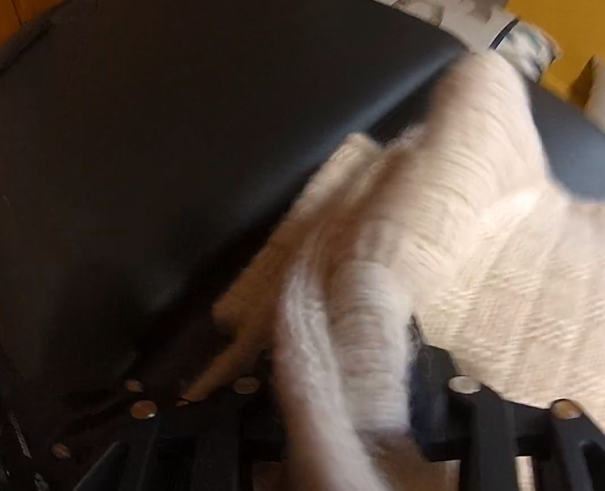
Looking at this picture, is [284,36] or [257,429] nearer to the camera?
[257,429]

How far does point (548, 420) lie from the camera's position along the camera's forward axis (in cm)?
5.9

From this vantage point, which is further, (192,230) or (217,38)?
(217,38)

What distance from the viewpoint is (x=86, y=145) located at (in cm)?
25.6

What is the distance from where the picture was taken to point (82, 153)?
0.252 metres

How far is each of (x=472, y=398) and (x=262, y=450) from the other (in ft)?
0.170

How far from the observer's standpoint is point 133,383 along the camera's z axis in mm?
162

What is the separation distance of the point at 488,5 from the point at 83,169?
0.830 meters

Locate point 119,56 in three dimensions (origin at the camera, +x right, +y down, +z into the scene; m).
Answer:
(-0.230, -0.217, 0.325)

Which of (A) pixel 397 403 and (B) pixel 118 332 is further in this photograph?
(B) pixel 118 332

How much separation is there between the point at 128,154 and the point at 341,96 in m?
0.184

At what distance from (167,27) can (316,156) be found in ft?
1.001

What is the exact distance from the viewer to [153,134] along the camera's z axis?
0.254 m

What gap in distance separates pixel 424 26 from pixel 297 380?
1.388 ft

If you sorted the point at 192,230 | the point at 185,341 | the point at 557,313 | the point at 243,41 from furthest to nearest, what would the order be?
the point at 243,41 → the point at 192,230 → the point at 185,341 → the point at 557,313

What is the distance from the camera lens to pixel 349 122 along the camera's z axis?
253 millimetres

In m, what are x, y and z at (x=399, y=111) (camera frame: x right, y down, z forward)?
(0.078, -0.112, 0.263)

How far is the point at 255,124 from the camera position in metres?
0.253

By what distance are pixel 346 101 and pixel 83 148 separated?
0.237 metres

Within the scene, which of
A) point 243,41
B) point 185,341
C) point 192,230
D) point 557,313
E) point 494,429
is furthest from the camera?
point 243,41

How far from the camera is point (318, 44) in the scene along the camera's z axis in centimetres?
31.1

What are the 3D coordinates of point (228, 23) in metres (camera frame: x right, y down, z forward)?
(-0.098, -0.260, 0.342)

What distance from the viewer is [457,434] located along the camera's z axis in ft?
0.214
